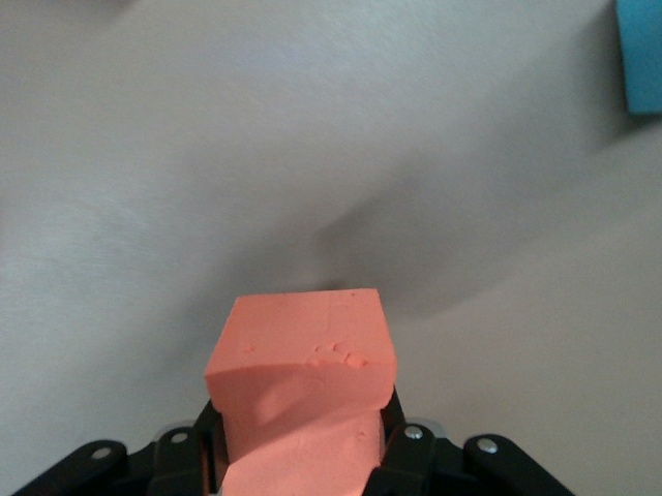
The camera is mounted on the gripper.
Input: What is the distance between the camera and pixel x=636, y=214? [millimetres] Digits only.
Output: 225
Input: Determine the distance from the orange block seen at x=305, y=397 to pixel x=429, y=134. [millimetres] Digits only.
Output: 148
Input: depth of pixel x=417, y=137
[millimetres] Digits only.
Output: 210
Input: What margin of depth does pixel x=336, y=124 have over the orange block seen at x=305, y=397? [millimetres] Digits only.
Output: 80
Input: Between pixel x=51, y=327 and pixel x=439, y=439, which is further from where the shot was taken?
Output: pixel x=51, y=327
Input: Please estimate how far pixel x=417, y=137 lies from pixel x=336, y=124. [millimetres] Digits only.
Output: 43
